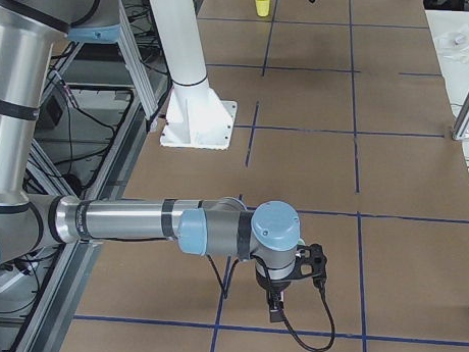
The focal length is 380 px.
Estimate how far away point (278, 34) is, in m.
1.88
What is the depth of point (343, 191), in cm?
130.1
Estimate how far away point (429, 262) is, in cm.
114.2
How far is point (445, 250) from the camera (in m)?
1.16
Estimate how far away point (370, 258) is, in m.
1.15
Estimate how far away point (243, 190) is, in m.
1.30
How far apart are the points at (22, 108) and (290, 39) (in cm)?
154.3
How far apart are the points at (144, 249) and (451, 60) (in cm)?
174.8
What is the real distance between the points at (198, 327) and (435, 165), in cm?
98.4
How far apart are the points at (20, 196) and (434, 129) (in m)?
1.37
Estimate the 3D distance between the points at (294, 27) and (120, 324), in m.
1.64
